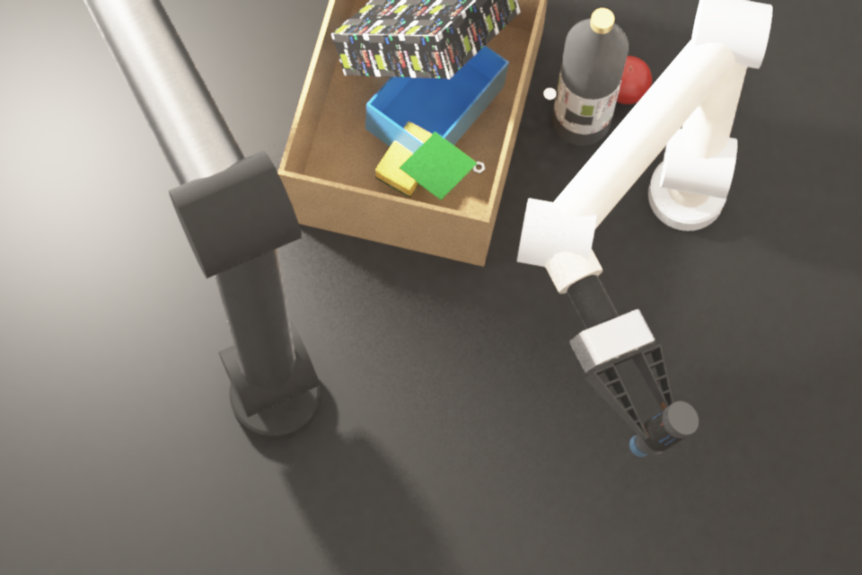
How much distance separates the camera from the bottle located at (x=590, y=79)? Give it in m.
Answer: 2.43
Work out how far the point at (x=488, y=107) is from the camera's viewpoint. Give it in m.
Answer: 2.65
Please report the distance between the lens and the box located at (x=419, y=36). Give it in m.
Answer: 2.38
